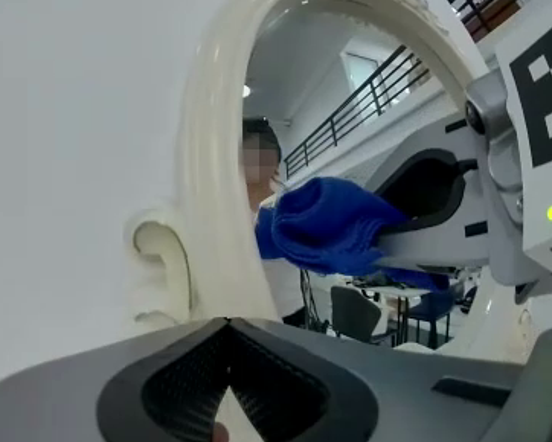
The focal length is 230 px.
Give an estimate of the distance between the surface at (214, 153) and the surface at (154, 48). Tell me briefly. Around 11.4 centimetres, point to point.
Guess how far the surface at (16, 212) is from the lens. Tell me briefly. About 10.4 centimetres.
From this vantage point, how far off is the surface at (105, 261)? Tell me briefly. Maybe 12.7 centimetres.
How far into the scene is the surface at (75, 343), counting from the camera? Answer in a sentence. The camera is 11.5 centimetres from the surface at (75, 343).
